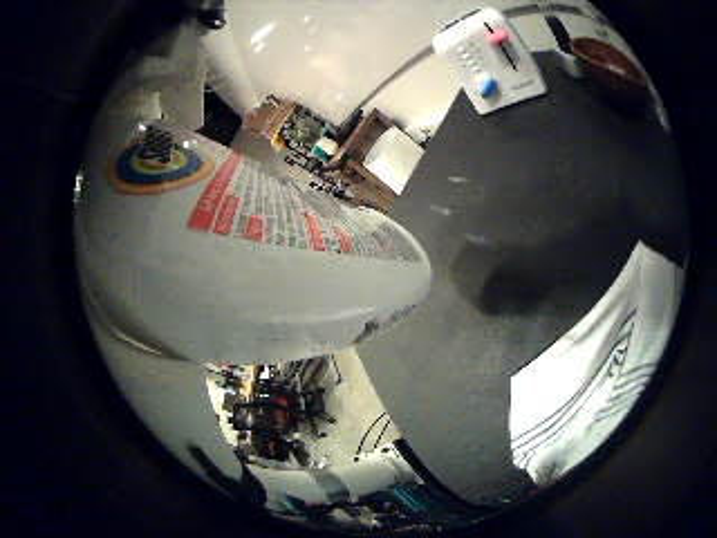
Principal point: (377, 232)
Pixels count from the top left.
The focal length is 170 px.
Estimate depth: the spot at (334,124). Give it in centimetres. Tell me briefly.
Answer:
Depth: 154.3 centimeters.
Compute the norm of the vector from the spot at (471,171) to the spot at (281,137). Give it in centimetres. Answer in a sentence.
Answer:
The distance is about 209.9 centimeters.
Report the point-to-point distance between the spot at (507,175) and the spot at (453,178). Give it in centimetres. Answer in a sentence.
Answer:
I get 10.0 centimeters.
Given the spot at (281,137) and the spot at (453,178), return the one closer to the camera. Tell me briefly.
Answer:
The spot at (453,178), it seems.
How far does the spot at (249,135) lie from the point of view of this shot? Give it in centimetres. Tell me briefly.
Answer:
Roughly 382.5 centimeters from the viewpoint.
is the camera less than 40 centimeters away from the spot at (507,175)
Answer:
yes
Which is closer to the camera if you compare the spot at (471,171) and the spot at (478,337)? Tell me briefly.
Answer:
The spot at (478,337), it seems.
Please estimate how far the spot at (334,124) lies from the spot at (249,135). Give it in centimetres. Tell me briefly.
Answer:
453.1 centimeters or so.
